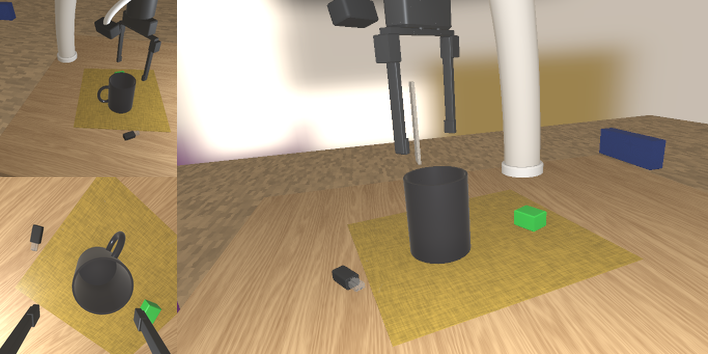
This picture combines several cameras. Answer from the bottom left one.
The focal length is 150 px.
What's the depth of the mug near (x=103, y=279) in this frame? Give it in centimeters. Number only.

29.5

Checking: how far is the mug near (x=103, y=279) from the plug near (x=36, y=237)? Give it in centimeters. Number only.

14.9

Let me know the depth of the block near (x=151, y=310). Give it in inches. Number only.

11.5

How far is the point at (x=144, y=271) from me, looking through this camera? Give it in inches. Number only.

11.7

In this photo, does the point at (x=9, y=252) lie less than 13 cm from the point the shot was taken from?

No

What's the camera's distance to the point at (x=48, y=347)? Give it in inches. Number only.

13.4

